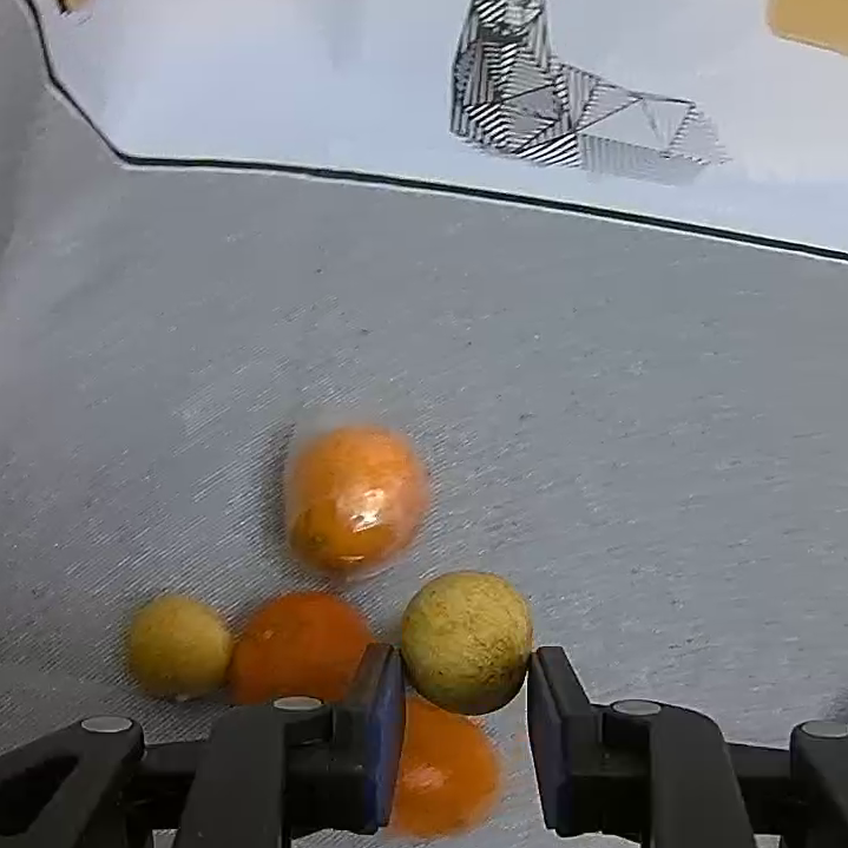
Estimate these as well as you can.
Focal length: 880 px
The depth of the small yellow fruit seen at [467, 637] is 14.5 centimeters.
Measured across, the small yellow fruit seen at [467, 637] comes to 2.3 centimeters.
